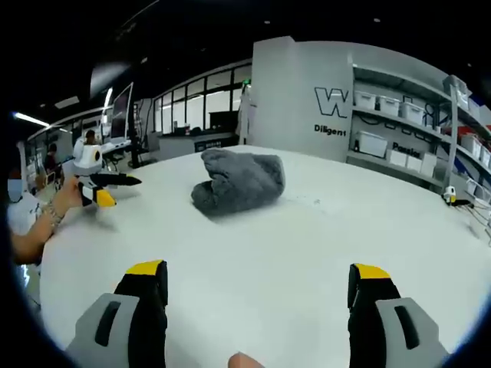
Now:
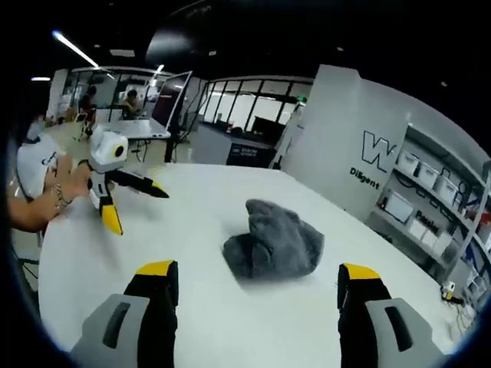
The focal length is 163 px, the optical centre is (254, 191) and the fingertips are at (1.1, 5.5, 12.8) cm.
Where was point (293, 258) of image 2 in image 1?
[252, 178]
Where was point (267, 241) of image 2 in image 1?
[221, 169]
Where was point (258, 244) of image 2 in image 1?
[214, 175]
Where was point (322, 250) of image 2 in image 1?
[282, 169]
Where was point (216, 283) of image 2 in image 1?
[189, 225]
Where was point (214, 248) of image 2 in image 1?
[184, 203]
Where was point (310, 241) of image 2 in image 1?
[267, 165]
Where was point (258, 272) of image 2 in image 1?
[219, 196]
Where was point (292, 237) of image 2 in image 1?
[246, 163]
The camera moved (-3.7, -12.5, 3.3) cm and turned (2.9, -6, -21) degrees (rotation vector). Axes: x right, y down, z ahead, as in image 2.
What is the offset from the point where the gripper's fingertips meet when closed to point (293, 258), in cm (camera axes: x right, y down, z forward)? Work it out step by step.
In image 1: (252, 178)
Lens distortion: too large to triangulate
Estimated depth ≈ 26.9 cm
Right of the camera ≈ 7.0 cm
Down from the camera ≈ 12.2 cm
Offset = (right, down, depth) − fingertips = (7.0, 12.2, 26.9) − (1.1, 5.5, 12.8) = (5.9, 6.7, 14.1) cm
Would closing now pinch that exact spot? no
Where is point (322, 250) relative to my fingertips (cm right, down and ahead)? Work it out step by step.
In image 1: (282, 169)
Lens distortion: too large to triangulate
Estimated depth ≈ 30.1 cm
Right of the camera ≈ 14.1 cm
Down from the camera ≈ 12.3 cm
Offset = (right, down, depth) − fingertips = (14.1, 12.3, 30.1) − (1.1, 5.5, 12.8) = (13.0, 6.8, 17.3) cm
Would closing now pinch that exact spot? no
